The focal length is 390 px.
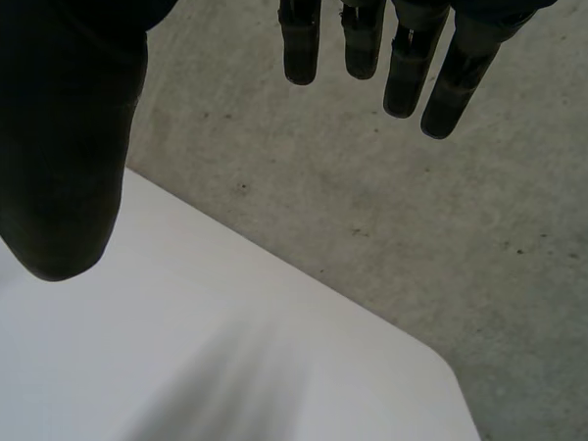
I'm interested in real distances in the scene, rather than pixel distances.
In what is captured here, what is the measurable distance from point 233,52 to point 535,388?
74.0 cm

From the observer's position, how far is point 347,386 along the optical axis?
0.415 metres

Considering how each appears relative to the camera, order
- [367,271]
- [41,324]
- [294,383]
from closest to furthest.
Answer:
[41,324] → [294,383] → [367,271]

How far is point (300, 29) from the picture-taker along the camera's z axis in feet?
0.446

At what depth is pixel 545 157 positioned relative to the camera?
1.870ft

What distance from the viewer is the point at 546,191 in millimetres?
579

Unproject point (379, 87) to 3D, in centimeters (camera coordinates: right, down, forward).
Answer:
(13.1, -20.3, 59.0)

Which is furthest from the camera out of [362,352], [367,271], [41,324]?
[367,271]

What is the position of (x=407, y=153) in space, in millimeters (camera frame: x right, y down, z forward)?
(176, -104, 602)

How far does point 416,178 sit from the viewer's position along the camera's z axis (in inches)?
23.92

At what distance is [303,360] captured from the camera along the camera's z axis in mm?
416

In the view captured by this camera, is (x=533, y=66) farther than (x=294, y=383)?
Yes

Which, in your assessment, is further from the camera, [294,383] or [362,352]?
[362,352]

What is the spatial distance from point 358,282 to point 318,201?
153mm

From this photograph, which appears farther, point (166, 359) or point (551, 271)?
point (551, 271)

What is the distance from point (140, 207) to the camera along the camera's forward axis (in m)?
0.567

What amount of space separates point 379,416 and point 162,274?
0.910 ft

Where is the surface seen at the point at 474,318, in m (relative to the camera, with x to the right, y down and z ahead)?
(0.296, 0.160, 0.636)

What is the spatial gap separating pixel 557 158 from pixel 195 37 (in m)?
0.586

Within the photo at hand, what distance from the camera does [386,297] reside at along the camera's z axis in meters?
0.654

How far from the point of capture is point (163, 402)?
0.281 m

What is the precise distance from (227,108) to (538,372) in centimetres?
67.1

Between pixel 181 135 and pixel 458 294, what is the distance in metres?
0.532
